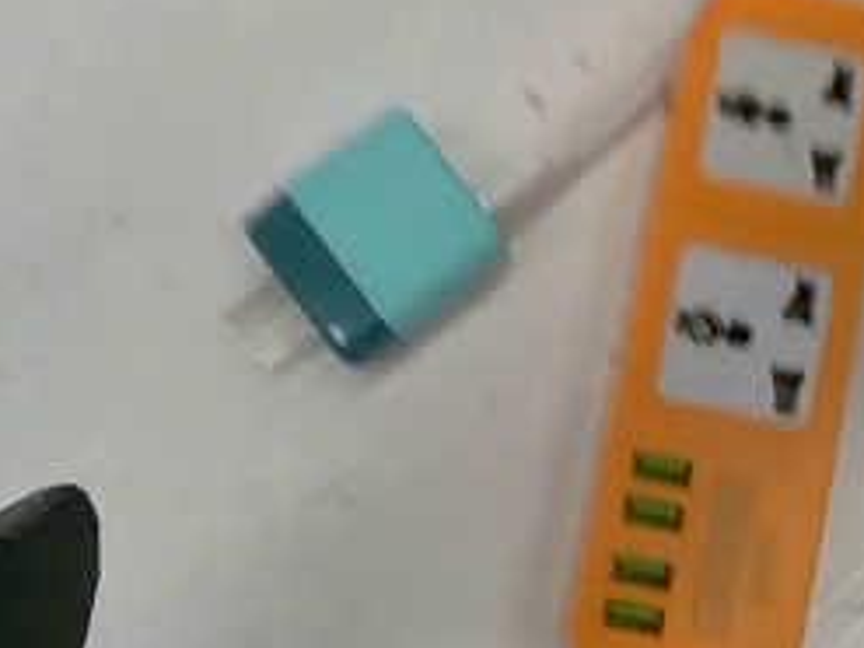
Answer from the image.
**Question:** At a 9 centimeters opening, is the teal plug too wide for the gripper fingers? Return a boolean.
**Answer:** false

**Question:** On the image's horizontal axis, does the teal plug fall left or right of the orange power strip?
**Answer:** left

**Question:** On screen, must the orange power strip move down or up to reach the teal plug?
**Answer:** up

